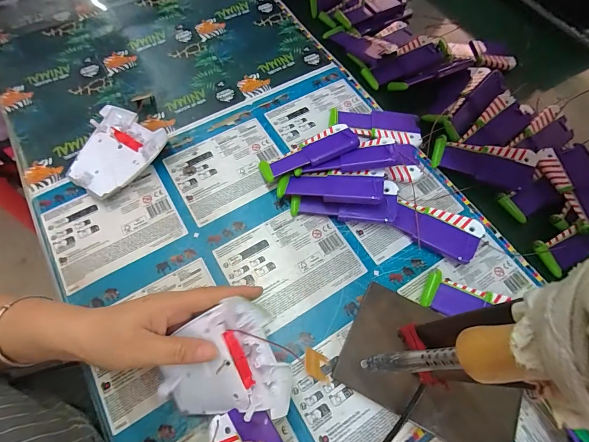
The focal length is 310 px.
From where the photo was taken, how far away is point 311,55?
48.1cm

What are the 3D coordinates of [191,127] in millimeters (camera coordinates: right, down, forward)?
(-136, -124, 414)

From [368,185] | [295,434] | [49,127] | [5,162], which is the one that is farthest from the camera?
[5,162]

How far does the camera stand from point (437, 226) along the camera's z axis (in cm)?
34.9

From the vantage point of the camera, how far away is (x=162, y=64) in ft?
1.52

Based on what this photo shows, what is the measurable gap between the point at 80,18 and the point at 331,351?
1.995ft

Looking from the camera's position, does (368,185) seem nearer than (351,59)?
Yes

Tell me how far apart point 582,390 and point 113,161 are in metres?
0.43

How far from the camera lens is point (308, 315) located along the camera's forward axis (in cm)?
32.2

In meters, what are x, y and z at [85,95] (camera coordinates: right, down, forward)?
(-0.289, -0.172, 0.433)

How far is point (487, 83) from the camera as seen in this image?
0.42m

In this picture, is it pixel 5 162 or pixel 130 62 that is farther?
pixel 5 162

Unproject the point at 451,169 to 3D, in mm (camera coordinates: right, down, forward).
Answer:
(198, -65, 397)

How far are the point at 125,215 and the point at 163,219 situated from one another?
0.04m

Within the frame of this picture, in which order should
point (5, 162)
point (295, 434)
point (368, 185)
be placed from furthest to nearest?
point (5, 162) → point (368, 185) → point (295, 434)

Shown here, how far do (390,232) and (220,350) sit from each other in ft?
0.72

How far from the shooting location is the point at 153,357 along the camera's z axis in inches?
9.56

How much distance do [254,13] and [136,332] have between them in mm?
509

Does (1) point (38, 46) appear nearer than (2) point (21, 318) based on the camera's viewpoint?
No

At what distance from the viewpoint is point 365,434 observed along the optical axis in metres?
0.28

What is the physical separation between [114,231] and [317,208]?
23.1 cm

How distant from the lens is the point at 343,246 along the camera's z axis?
0.35 metres

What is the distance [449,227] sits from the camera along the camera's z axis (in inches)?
13.69
